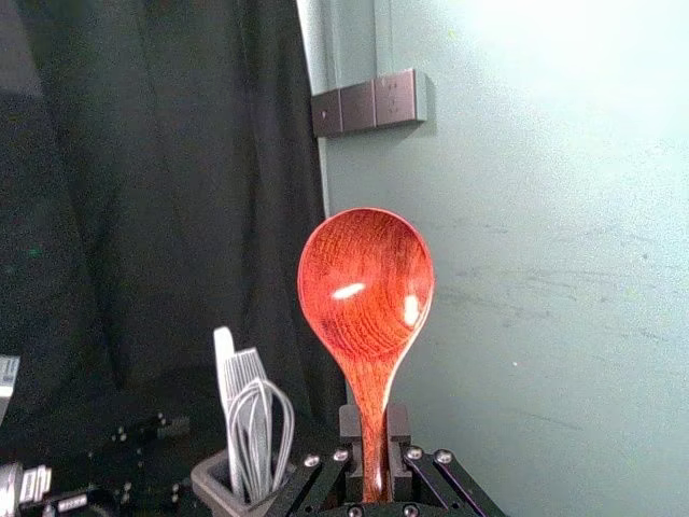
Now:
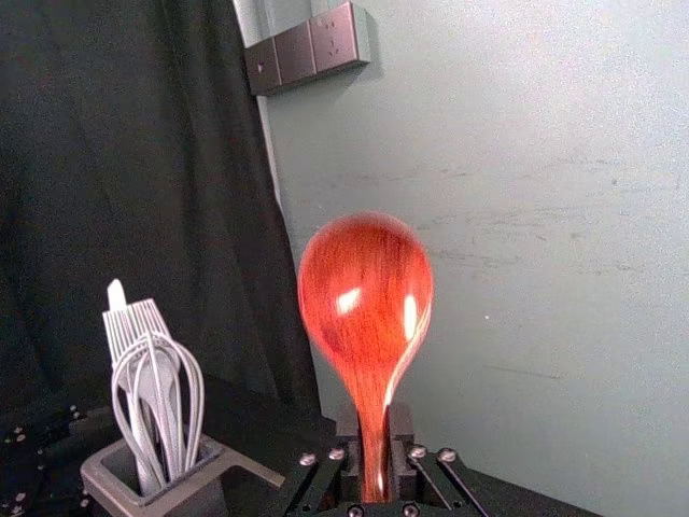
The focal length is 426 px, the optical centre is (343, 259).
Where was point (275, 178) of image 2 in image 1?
[326, 212]
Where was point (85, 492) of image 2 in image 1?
[175, 490]
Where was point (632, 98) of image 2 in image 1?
[666, 183]
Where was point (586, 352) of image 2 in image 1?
[607, 408]
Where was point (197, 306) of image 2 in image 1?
[246, 323]
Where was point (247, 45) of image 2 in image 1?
[314, 93]
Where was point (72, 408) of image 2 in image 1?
[160, 416]
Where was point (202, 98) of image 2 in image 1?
[269, 138]
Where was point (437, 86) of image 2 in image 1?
[486, 150]
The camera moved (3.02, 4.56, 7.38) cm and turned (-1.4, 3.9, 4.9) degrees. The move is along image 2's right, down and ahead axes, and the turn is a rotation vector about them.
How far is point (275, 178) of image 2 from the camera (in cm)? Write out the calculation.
Same point in image 1: (326, 212)
Lens distortion: small
With the camera's turn undone = (326, 212) rotated by (1.4, -3.9, -4.9) degrees = (292, 204)
Disparity in y = 204 - 178 = 26 px
Pixels from centre = 204 - 259 = -55 px
Depth = (focal length · move down - pixels from centre · move ahead) / disparity = (426 · 4.56 - (-55) · 7.38) / 26 = (1942.56 - (-405.9)) / 26 = 2348.46 / 26 = 90.3 cm
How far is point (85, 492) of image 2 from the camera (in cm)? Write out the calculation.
Same point in image 1: (175, 490)
Lens distortion: small
With the camera's turn undone = (175, 490) rotated by (1.4, -3.9, -4.9) degrees = (164, 498)
Disparity in x = 164 - 85 = 79 px
Pixels from centre = 164 - 343 = -179 px
Depth = (focal length · move right - pixels from centre · move ahead) / disparity = (426 · 3.02 - (-179) · 7.38) / 79 = (1286.52 - (-1321.02)) / 79 = 2607.54 / 79 = 33.0 cm
